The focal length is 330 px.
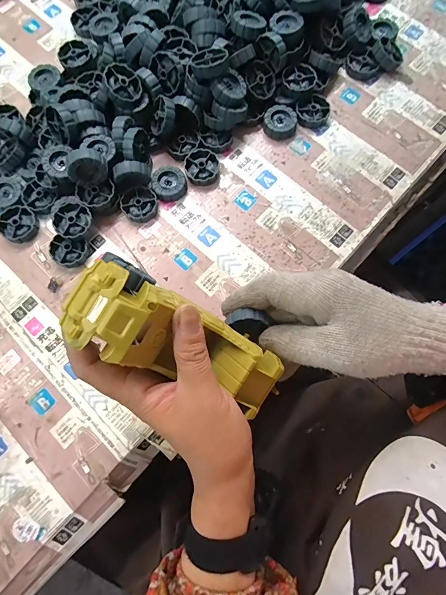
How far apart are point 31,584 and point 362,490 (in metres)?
0.309

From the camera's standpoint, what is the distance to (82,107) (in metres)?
0.347

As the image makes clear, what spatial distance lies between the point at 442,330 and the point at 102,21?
0.504 meters

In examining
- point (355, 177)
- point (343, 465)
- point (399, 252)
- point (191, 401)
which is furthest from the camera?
point (399, 252)

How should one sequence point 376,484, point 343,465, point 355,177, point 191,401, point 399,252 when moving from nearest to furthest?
point 191,401, point 376,484, point 343,465, point 355,177, point 399,252

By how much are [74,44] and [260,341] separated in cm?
41.9

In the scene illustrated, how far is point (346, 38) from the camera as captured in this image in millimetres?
392

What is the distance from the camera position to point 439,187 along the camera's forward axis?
0.914 metres

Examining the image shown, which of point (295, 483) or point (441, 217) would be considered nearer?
point (295, 483)

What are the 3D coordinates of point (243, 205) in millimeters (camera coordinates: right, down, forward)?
(23, -104, 372)

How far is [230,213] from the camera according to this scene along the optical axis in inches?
14.56

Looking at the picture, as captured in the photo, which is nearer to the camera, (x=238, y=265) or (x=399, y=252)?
(x=238, y=265)

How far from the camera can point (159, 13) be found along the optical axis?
15.51 inches

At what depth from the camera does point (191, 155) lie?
37.4cm

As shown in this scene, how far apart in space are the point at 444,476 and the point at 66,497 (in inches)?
12.49

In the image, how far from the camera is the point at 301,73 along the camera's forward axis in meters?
0.384

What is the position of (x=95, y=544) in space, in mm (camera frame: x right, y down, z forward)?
(-150, 291, 390)

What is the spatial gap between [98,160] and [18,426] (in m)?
0.270

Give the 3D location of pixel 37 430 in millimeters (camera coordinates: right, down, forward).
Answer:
(-178, 128, 317)

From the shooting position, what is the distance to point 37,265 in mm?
356

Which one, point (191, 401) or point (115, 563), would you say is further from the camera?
point (115, 563)

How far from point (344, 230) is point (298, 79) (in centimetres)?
18.5

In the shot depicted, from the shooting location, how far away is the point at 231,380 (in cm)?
24.0
